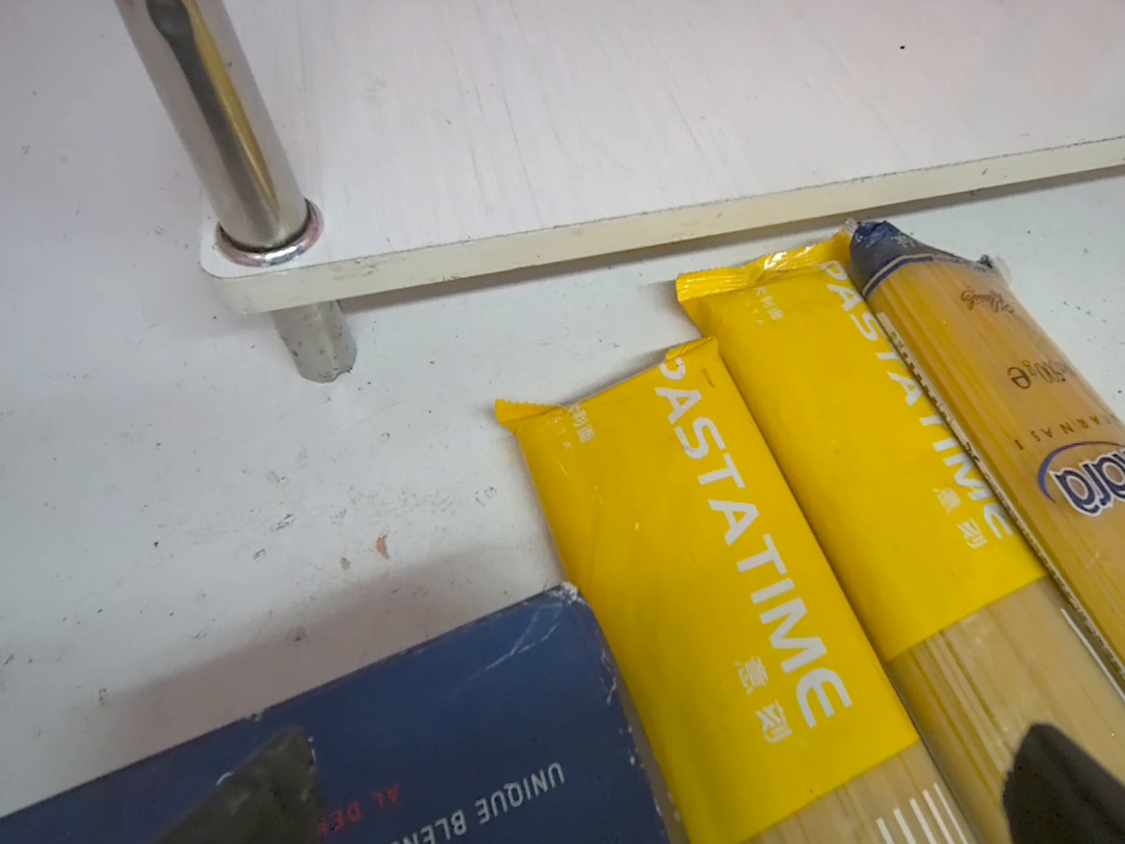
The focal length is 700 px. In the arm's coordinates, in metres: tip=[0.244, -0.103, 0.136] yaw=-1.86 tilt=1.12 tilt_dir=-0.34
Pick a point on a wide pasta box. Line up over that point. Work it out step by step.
Wide pasta box: at (490, 837)
Spot straight below the gripper: (620, 834)
Offset right in the picture ≈ -0.026 m
Offset up in the picture ≈ -0.001 m
Picture right, in the arm's axes = (cos(yaw), sin(yaw)) = (cos(-1.86), sin(-1.86)) = (-0.285, -0.958)
Picture up, in the arm's axes = (-sin(yaw), cos(yaw)) = (0.958, -0.285)
Move = offset right × picture right + offset up × picture up = -0.026 × (-0.285, -0.958) + (-0.001) × (0.958, -0.285) = (0.006, 0.025) m
New position = tip + move = (0.244, -0.103) + (0.006, 0.025) = (0.250, -0.078) m
Distance to move = √(0.006² + 0.025²) = 0.026 m
Lined up before moving (within 0.02 m)? 0.026 ≥ 0.02, so no
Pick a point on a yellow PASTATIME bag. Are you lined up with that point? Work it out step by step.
Yellow PASTATIME bag: at (967, 616)
Spot straight below the gripper: (620, 834)
Offset right in the picture ≈ 0.111 m
Offset up in the picture ≈ 0.060 m
Picture right, in the arm's axes = (cos(yaw), sin(yaw)) = (cos(-1.86), sin(-1.86)) = (-0.285, -0.958)
Picture up, in the arm's axes = (-sin(yaw), cos(yaw)) = (0.958, -0.285)
Move = offset right × picture right + offset up × picture up = 0.111 × (-0.285, -0.958) + 0.060 × (0.958, -0.285) = (0.026, -0.123) m
New position = tip + move = (0.244, -0.103) + (0.026, -0.123) = (0.270, -0.226) m
Distance to move = √(0.026² + (-0.123)²) = 0.126 m
Lined up (within 0.02 m)? 0.126 ≥ 0.02, so no
